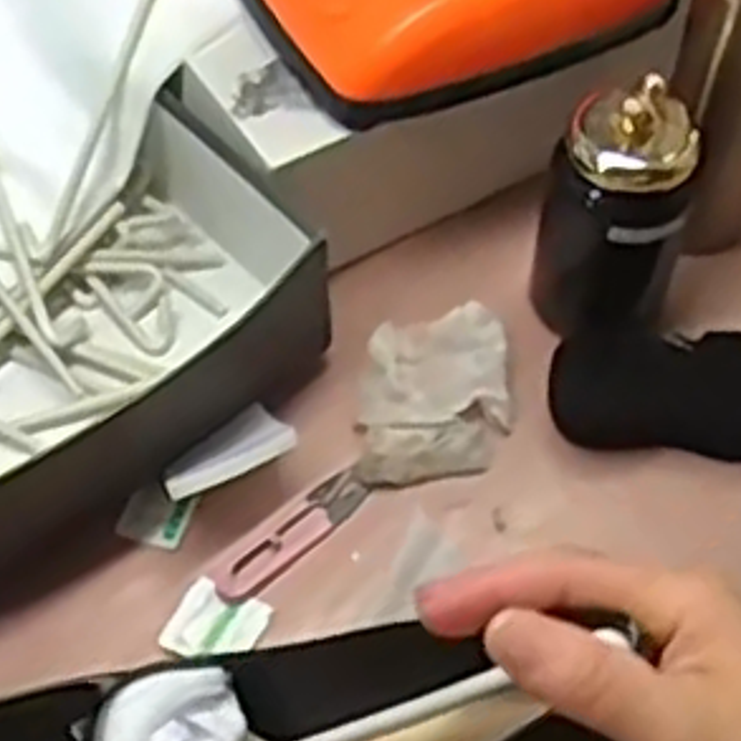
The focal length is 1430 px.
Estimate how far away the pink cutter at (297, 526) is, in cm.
73.9
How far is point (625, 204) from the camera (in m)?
0.737
